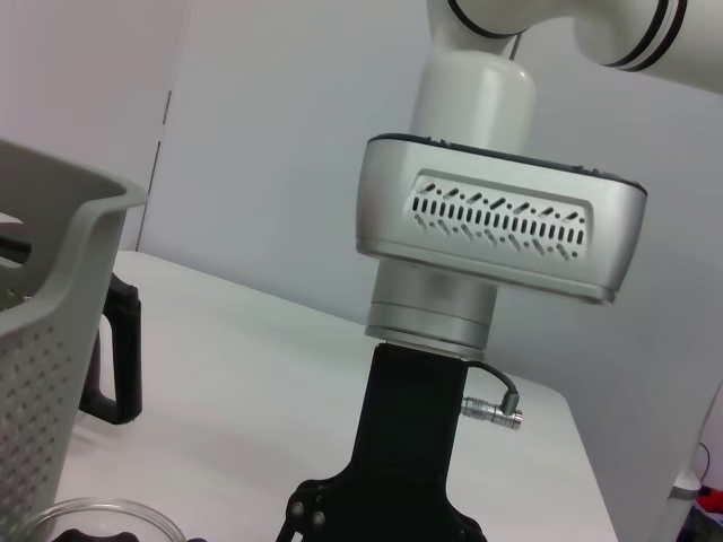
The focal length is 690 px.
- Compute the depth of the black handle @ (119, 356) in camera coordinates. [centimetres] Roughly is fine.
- I'd say 44 centimetres.
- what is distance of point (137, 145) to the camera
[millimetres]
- Looks like 835 millimetres.
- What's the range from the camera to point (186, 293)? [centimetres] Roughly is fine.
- Roughly 80 centimetres.
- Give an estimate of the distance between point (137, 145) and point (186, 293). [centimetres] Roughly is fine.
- ~19 centimetres
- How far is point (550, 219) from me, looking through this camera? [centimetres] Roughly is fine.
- I'd estimate 27 centimetres.
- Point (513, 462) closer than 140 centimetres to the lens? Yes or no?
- Yes.
